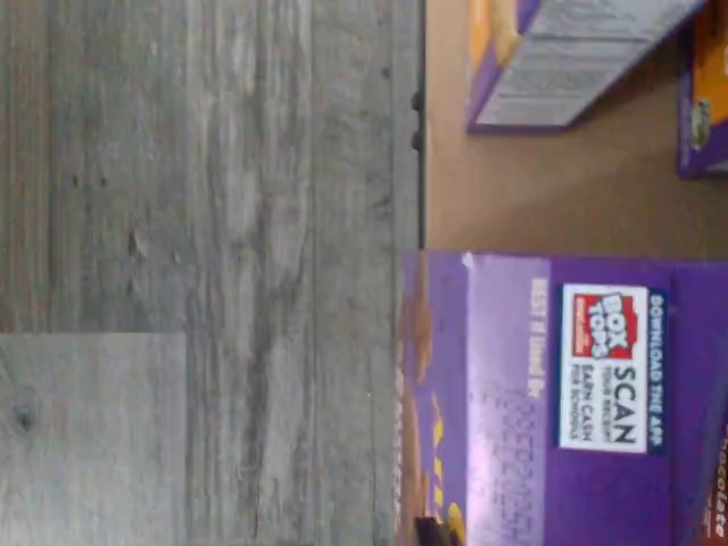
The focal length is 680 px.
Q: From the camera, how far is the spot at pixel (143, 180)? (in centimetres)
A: Approximately 40.7 centimetres.
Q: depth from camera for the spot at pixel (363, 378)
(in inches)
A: Approximately 16.0 inches.
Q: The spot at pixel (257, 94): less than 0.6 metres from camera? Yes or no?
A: Yes.
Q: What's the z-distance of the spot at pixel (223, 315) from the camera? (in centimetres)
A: Approximately 40.7 centimetres.
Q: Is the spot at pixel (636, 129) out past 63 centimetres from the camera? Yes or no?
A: No.
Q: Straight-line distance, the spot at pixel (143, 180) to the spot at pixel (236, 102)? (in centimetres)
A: Approximately 7.1 centimetres.
